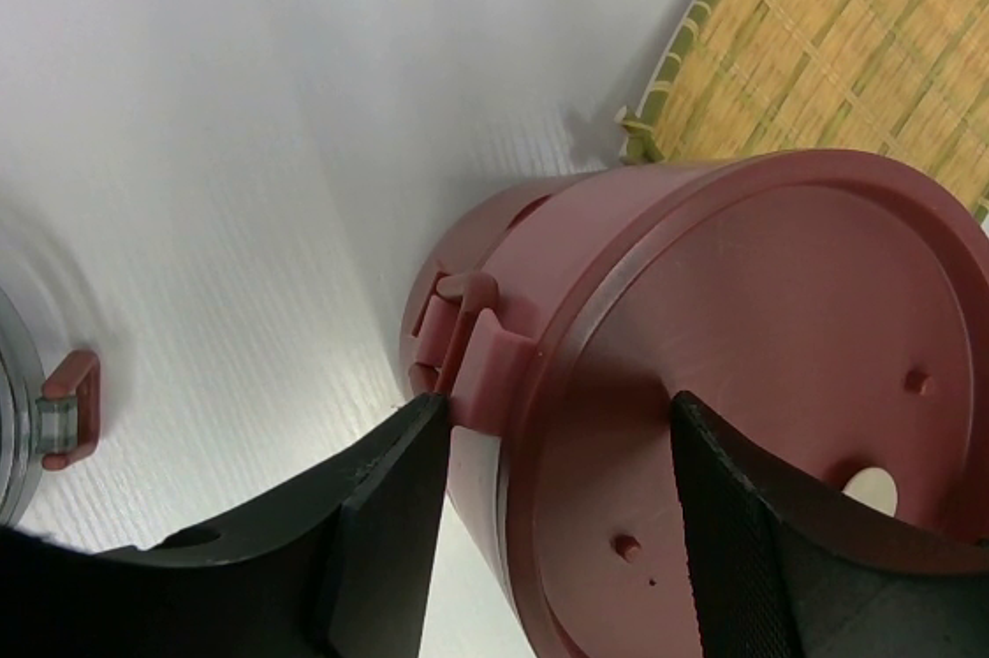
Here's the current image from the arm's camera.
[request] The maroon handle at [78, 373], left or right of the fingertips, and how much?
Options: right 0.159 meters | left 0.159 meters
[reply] left 0.159 meters
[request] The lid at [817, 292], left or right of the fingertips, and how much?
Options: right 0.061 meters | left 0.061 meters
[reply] right 0.061 meters
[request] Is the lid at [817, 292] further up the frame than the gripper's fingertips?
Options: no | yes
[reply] yes
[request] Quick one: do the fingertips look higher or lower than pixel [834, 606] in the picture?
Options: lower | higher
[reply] higher
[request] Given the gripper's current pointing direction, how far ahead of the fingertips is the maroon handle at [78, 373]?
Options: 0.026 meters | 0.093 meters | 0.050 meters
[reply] 0.050 meters
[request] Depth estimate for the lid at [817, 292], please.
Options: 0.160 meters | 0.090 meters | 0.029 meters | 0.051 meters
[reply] 0.160 meters
